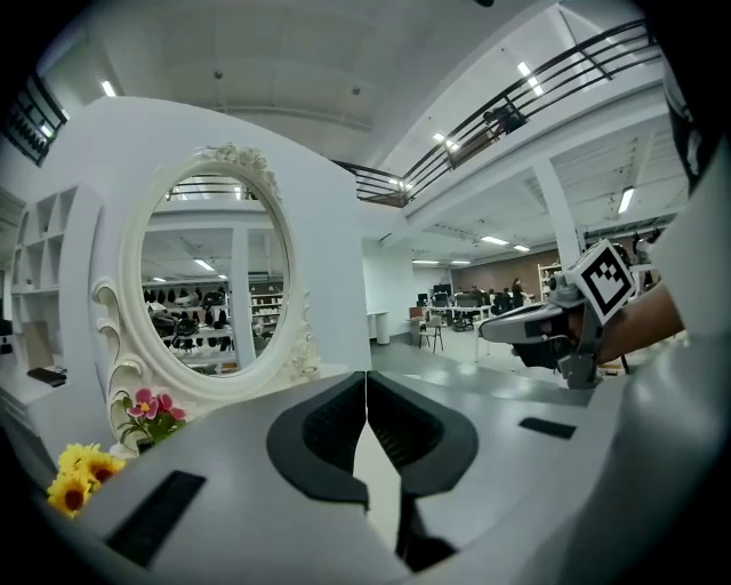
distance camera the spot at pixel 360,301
42.2 inches
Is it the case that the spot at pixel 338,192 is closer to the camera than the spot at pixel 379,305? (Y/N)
Y
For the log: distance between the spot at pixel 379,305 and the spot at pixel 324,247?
130.9 inches
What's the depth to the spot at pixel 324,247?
39.0 inches
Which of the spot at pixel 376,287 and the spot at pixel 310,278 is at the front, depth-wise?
the spot at pixel 310,278
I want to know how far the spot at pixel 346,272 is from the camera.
41.1 inches
